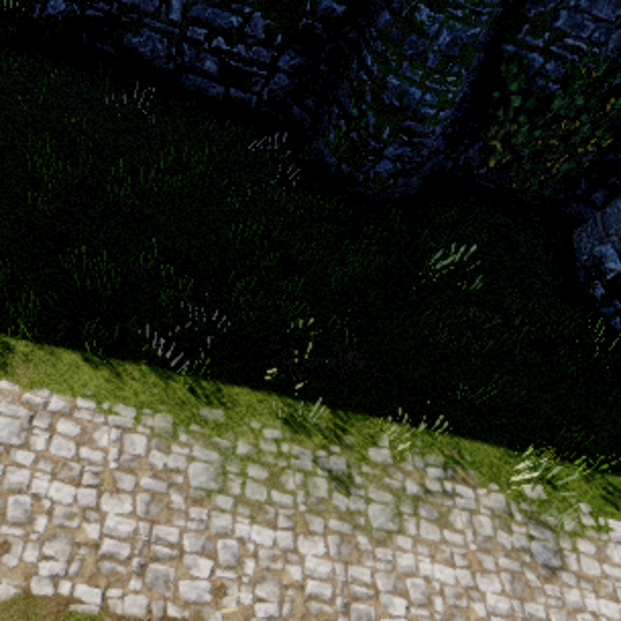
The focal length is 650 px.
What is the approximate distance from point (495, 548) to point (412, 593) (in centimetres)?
185

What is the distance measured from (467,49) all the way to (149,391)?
9.18m

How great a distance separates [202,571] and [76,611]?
170 cm

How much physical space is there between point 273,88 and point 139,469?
10280 millimetres

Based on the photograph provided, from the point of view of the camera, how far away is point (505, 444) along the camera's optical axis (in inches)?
459

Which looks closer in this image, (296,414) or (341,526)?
(341,526)

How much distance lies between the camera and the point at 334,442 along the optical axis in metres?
10.2

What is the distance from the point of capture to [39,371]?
8.92m

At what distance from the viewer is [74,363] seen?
9283 mm

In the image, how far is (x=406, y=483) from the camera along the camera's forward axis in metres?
10.3

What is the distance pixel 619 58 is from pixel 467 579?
11.6 meters

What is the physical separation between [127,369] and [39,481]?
7.76 ft

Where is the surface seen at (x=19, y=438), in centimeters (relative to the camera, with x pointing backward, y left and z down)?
(-799, 387, 170)

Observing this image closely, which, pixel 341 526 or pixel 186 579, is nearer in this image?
pixel 186 579

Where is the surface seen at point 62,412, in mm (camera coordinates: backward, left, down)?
(-8550, 3471, 1422)

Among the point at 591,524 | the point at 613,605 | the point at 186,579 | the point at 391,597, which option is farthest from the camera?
the point at 591,524

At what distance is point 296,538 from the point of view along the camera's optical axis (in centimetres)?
875

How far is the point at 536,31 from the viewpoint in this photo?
1544 cm

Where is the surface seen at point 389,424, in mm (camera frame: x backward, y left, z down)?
(-10932, -1236, 1947)

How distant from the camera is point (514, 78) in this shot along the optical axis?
52.3 feet

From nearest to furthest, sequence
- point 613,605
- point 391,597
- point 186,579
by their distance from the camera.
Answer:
point 186,579 → point 391,597 → point 613,605

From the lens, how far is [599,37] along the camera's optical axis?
1563 cm

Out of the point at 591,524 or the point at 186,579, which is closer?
the point at 186,579
